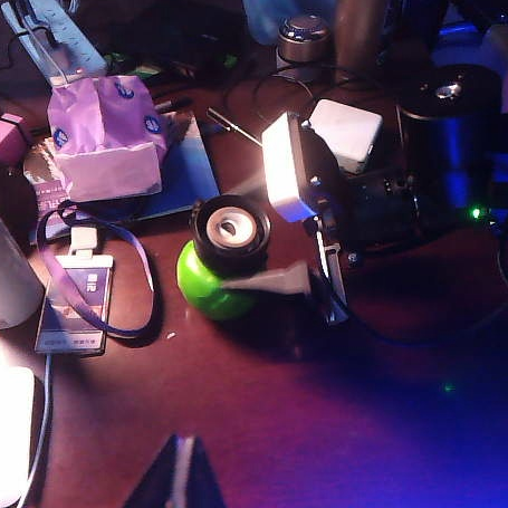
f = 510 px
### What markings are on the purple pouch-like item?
Round blue and white emblems

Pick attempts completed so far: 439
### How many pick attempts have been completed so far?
So far, 439 pick attempts have been completed.

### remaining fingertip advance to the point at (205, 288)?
about 29.0 cm

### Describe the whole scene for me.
A dim desktop is crowded with small items, including a purple packet, a card holder with a strap, a glowing white light and a green rounded object with a black ring-shaped part at its top. Black equipment and cables sit toward the back and right, and blue light washes over the lower right. The dark tip of what looks like a gripper pokes in at the bottom edge.

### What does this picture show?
It shows a cluttered dark reddish-brown desk with a bright green rounded object, a lit white lamp, a badge on a lanyard and various other items.

